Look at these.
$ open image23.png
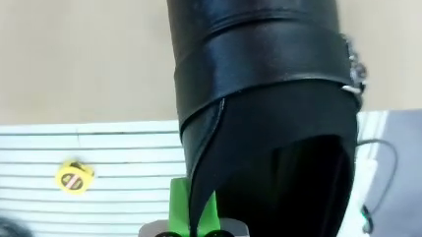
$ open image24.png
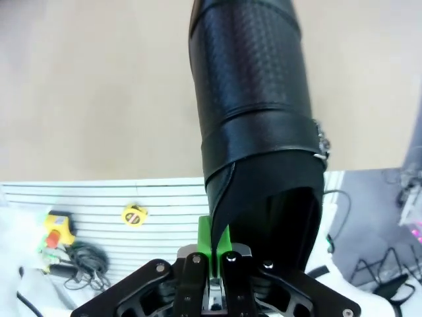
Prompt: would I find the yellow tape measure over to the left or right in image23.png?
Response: Left

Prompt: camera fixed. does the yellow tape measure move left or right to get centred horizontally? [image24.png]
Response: Right

